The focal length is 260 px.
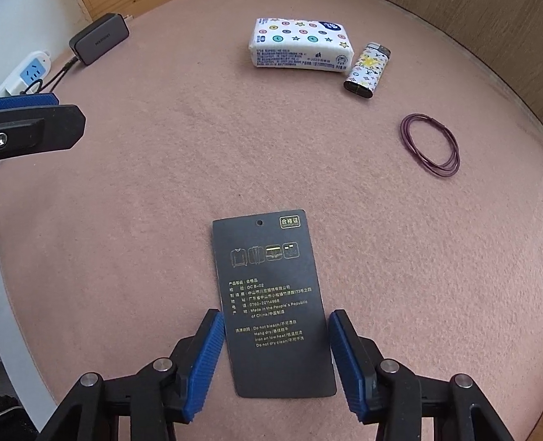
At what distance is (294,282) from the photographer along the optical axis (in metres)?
0.126

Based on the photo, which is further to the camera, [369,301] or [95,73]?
[95,73]

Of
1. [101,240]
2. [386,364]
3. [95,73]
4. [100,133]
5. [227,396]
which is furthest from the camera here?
[95,73]

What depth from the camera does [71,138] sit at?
0.266 feet

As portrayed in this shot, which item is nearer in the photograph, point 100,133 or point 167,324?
point 167,324

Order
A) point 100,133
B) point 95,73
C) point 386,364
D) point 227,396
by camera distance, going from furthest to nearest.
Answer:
point 95,73
point 100,133
point 227,396
point 386,364

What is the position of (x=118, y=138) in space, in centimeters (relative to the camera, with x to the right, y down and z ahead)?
(-11.4, -6.5, 16.4)

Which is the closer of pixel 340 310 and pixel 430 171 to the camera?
pixel 340 310

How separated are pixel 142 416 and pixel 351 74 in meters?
0.223

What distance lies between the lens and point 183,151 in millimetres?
156

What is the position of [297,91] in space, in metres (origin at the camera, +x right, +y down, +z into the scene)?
(0.018, -0.095, 0.173)

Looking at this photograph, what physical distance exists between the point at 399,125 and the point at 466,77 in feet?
0.532

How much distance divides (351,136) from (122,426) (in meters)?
0.234

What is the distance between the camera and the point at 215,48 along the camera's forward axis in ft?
0.648

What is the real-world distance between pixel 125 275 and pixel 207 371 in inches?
3.19

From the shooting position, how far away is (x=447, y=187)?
14.6cm

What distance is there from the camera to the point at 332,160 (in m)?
0.152

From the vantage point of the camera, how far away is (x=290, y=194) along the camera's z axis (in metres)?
0.144

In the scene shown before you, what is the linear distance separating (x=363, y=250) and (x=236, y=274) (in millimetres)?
69

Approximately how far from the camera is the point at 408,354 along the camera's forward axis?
0.112 meters

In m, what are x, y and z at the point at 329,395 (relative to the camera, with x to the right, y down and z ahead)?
(0.029, 0.087, 0.105)

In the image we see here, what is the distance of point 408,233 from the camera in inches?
5.34

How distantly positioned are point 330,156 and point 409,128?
73mm
